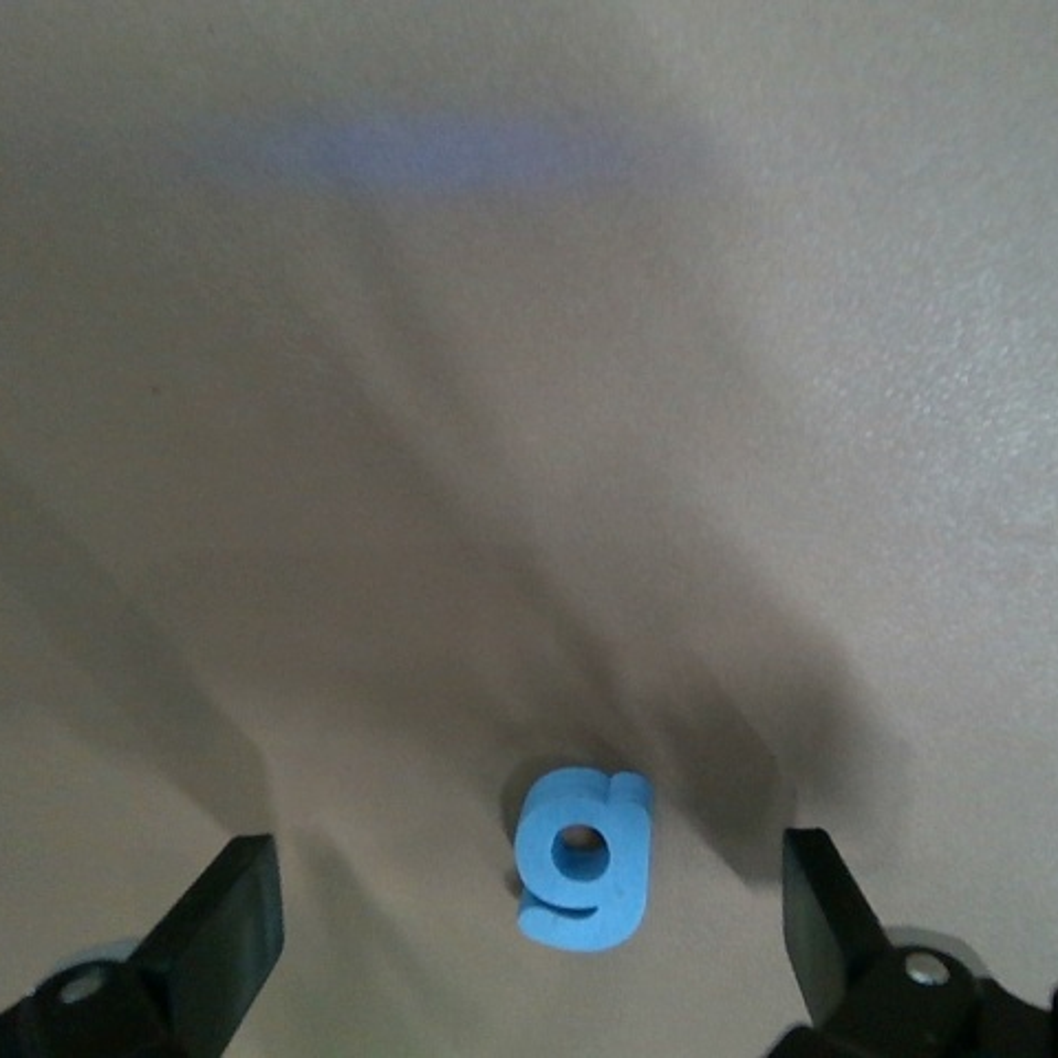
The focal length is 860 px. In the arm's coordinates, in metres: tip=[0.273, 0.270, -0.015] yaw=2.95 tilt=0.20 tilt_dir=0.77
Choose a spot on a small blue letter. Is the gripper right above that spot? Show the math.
Small blue letter: at (587, 821)
Going straight down, the gripper lands at: (532, 843)
Error right in the picture ≈ 0.011 m
Error up in the picture ≈ 0.014 m
Picture right, in the arm's axes = (cos(yaw), sin(yaw)) = (cos(2.95), sin(2.95)) = (-0.982, 0.190)
Picture up, in the arm's axes = (-sin(yaw), cos(yaw)) = (-0.190, -0.982)
Move = error right × picture right + error up × picture up = 0.011 × (-0.982, 0.190) + 0.014 × (-0.190, -0.982) = (-0.013, -0.012) m
New position = tip + move = (0.273, 0.270) + (-0.013, -0.012) = (0.260, 0.258) m
Length of the move = √((-0.013)² + (-0.012)²) = 0.018 m
Lined up (within 0.02 m)? 0.018 < 0.02, so yes
